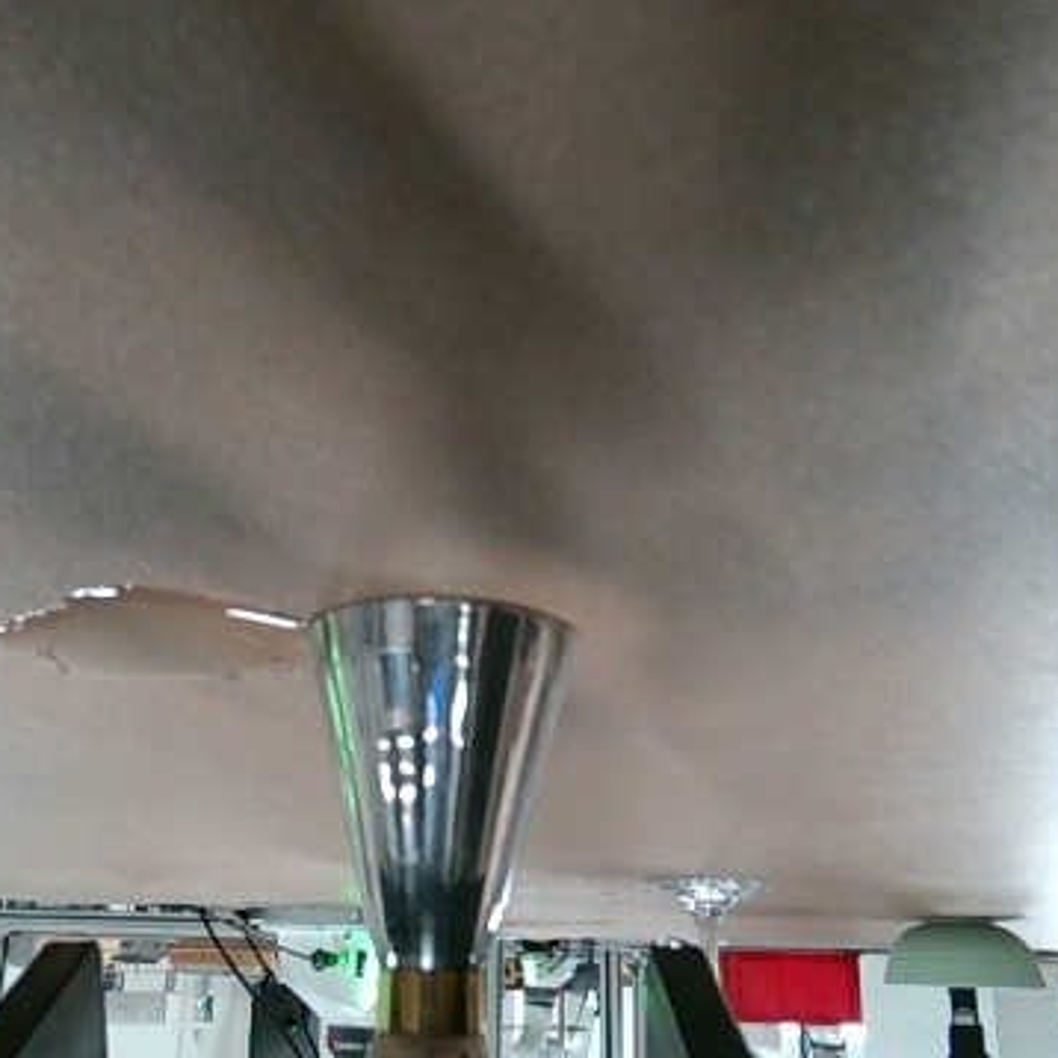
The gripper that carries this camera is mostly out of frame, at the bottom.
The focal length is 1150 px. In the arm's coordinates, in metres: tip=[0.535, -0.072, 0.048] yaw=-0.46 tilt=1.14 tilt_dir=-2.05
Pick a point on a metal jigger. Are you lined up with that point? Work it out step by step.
Metal jigger: pixel (438, 766)
Where the gripper would land if lowered straight down: (374, 937)
Gap right in the picture ~ 0.010 m
Gap up in the picture ~ 0.018 m
Picture right, in the arm's axes = (cos(yaw), sin(yaw)) = (cos(-0.46), sin(-0.46)) = (0.896, -0.444)
Picture up, in the arm's axes = (-sin(yaw), cos(yaw)) = (0.444, 0.896)
Move = gap right * picture right + gap up * picture up = 0.010 * (0.896, -0.444) + 0.018 * (0.444, 0.896) = (0.017, 0.012) m
New position = tip + move = (0.535, -0.072) + (0.017, 0.012) = (0.552, -0.060) m
Distance to move = sqrt(0.017**2 + 0.012**2) = 0.021 m
Lined up (within 0.02 m)? 0.021 >= 0.02, so no
